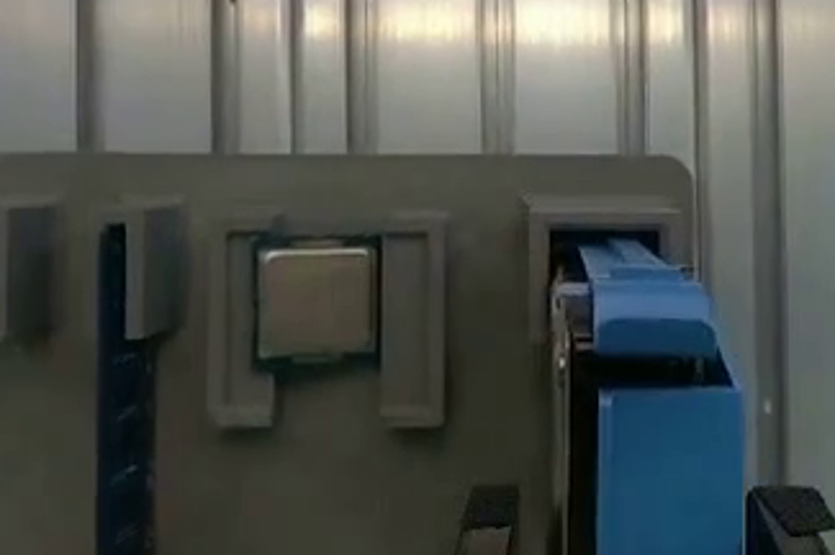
Q: If the blue strip seen at <122, 407> tows the square chip seen at <314, 299> behind it, which way is the pair heading in the image, right or left?
A: Left.
Q: Which way, left or right, would the blue strip seen at <122, 407> travel in the picture if someone kicked it straight away from the disk seen at <659, 407>?
A: Left.
Q: If the arm reached for the image centre instead of the grey fixture tray seen at <42, 204>, which way would it be off from the grey fixture tray seen at <42, 204>, left or right?
A: Right.
Q: Working rightmost-first in the camera view, which should be grasped before the other, the disk seen at <659, 407> or the square chip seen at <314, 299>?
A: The disk.
Q: Adding atmospheric haze in post, where far objects fade toward gray, which of the square chip seen at <314, 299> or the disk seen at <659, 407> would keep more of its original color?
A: The disk.
